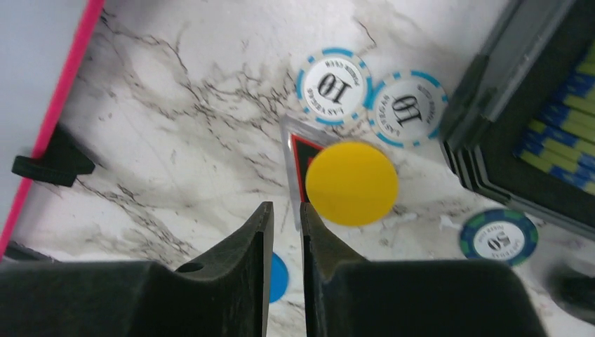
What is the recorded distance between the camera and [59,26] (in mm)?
143

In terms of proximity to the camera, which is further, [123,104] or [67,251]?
[67,251]

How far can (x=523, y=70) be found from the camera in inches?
3.93

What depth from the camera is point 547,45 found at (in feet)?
0.316

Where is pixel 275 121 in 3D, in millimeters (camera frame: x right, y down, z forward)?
(-14, -29, 178)

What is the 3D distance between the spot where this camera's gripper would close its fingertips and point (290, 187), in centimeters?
4.3

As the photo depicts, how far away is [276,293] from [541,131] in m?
0.187

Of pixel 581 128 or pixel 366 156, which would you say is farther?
pixel 366 156

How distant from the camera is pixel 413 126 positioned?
0.533ft

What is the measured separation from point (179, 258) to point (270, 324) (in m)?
0.088

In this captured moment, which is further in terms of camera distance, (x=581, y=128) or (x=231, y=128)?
(x=231, y=128)

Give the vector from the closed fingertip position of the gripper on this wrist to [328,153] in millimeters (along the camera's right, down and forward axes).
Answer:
(20, -28, 13)

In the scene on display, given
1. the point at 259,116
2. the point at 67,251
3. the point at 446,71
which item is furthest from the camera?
the point at 67,251

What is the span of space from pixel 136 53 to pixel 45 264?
178 millimetres

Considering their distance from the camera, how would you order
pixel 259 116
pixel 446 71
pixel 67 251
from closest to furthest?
pixel 446 71
pixel 259 116
pixel 67 251

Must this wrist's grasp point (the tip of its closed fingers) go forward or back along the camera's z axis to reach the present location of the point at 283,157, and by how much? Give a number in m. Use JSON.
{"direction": "forward", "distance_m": 0.036}

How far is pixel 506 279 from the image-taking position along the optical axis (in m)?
0.033

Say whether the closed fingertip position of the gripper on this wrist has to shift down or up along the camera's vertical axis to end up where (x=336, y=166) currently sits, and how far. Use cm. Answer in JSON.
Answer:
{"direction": "up", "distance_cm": 2.1}

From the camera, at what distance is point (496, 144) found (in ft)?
0.363

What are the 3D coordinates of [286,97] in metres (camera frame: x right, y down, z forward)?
(-0.007, -0.041, 0.171)

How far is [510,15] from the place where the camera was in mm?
120

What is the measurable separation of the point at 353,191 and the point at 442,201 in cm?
5.5

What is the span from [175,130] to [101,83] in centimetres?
5.6

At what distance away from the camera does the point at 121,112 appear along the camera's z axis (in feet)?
0.643

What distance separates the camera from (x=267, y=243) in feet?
0.371

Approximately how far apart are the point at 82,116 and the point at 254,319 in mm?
195

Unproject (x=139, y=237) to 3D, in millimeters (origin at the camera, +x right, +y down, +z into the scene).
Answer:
(-123, 52, 233)
